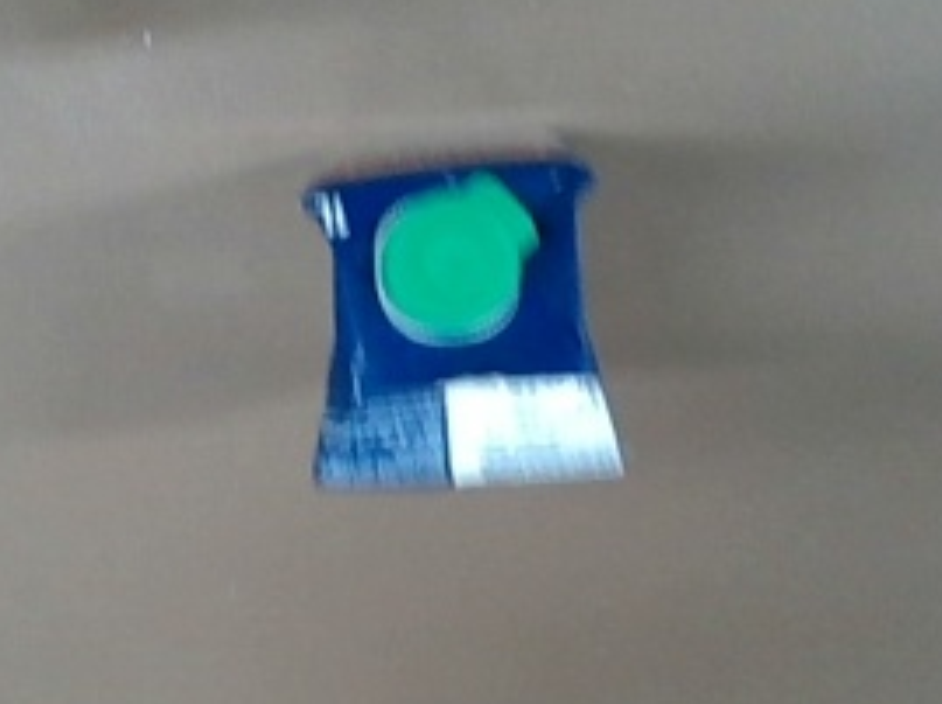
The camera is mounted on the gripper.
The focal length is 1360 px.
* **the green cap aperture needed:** 3.8 centimeters
